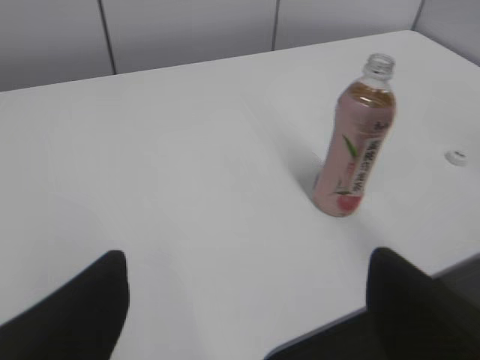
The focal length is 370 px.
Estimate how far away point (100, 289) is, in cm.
9.5
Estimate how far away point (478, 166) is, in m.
0.585
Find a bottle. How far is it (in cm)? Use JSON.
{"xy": [365, 106], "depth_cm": 38.1}
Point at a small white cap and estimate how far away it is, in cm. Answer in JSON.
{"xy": [457, 157], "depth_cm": 58.3}
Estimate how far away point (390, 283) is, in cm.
10.0
